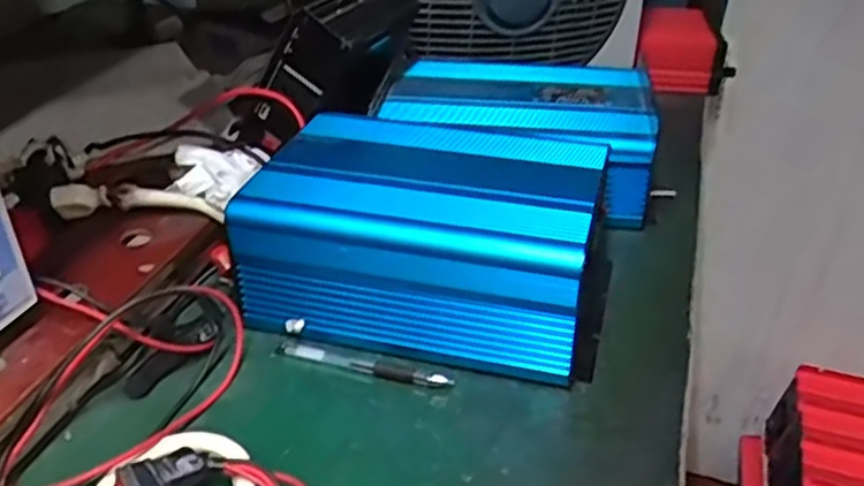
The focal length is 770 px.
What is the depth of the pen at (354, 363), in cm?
56.2
